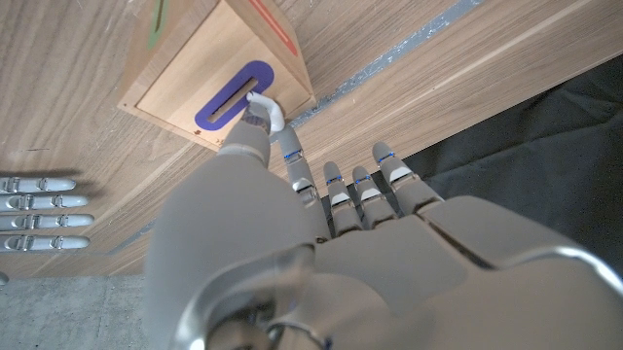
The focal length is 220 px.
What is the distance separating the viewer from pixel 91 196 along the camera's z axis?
13.58 inches

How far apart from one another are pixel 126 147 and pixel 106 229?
0.925 ft

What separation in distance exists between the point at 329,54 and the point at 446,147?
0.357 m

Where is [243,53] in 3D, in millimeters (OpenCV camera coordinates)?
(-35, -65, 121)

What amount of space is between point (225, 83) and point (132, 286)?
36.43 inches

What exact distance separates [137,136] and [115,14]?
0.447 ft

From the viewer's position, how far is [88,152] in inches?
10.65

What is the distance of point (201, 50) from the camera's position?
114 mm

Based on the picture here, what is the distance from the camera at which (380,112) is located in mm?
333

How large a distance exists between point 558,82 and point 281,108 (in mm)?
510

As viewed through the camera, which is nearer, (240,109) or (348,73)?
(240,109)

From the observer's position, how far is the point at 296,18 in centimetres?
20.0

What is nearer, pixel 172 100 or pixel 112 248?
pixel 172 100

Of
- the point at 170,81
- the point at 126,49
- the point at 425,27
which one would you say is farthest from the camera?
the point at 425,27

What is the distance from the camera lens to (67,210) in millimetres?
361

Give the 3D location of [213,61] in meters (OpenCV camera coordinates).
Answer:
(-0.052, -0.061, 0.121)

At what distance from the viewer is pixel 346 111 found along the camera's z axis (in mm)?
314

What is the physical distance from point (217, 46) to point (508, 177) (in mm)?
520

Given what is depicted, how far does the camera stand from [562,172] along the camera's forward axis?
1.237 feet

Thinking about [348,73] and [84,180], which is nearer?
[348,73]

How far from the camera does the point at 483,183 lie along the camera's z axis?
0.422 metres

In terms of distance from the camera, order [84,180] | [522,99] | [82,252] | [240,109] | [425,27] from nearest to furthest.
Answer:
[240,109]
[425,27]
[84,180]
[522,99]
[82,252]

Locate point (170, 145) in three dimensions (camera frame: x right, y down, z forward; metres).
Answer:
(-0.183, -0.044, 0.292)
